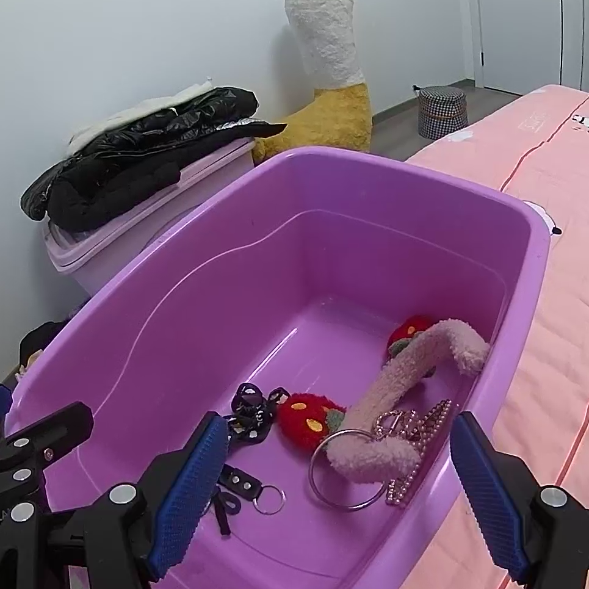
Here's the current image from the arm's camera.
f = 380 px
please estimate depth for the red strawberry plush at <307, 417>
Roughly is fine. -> About 323 mm.
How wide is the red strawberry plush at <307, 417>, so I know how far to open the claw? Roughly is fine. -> About 52 mm.
